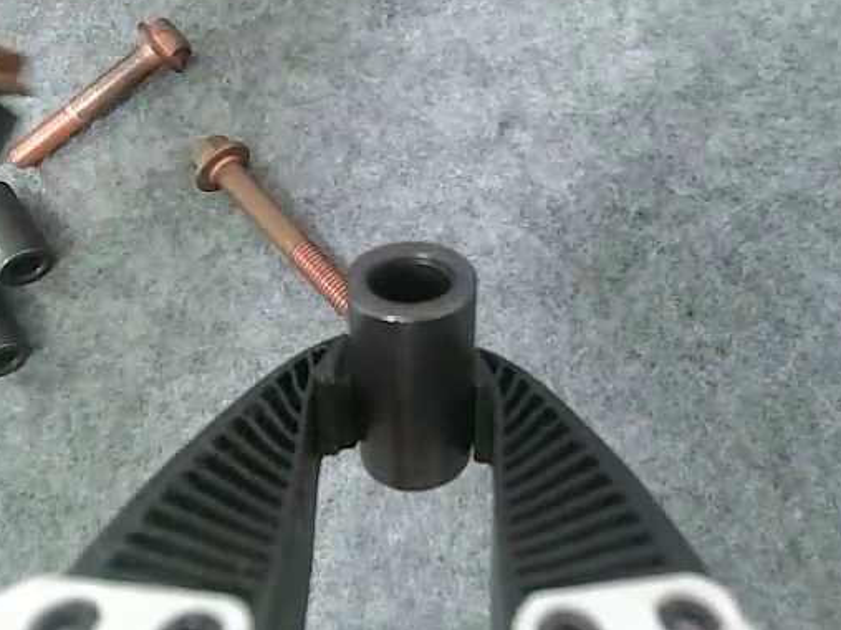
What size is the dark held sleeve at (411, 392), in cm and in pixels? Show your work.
Real span ~ 4.1 cm
Edges: (411, 243), (411, 490)
Apparent span = 490 - 243 = 247 px
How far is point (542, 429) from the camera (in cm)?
10.9
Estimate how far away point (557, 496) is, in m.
0.094
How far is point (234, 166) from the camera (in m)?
0.244
